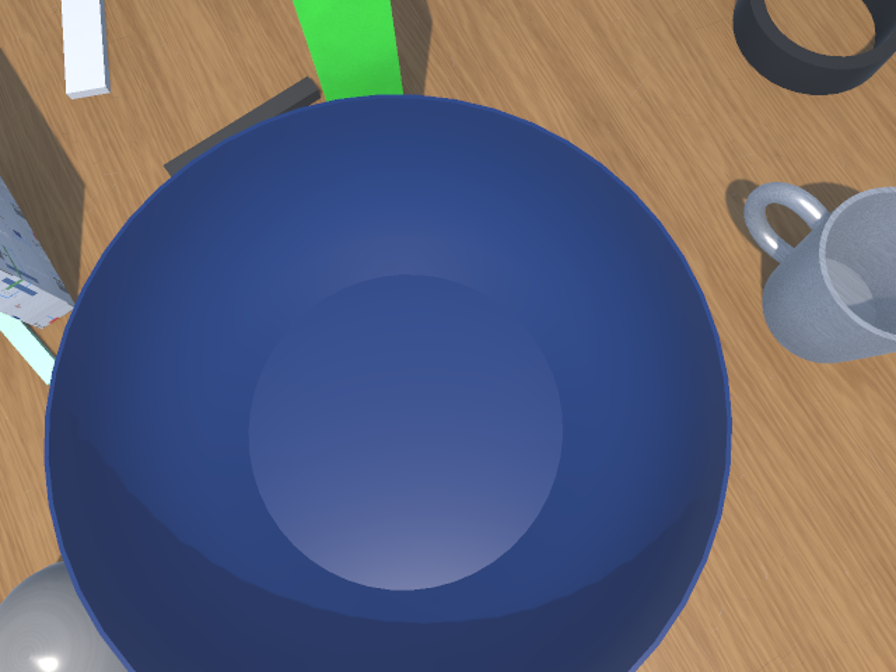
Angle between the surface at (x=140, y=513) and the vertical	24 degrees
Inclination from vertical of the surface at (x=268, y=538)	51 degrees
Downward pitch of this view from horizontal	76 degrees
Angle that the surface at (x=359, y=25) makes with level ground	90 degrees
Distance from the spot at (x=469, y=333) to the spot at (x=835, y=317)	0.169m
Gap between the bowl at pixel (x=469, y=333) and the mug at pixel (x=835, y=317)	0.065m
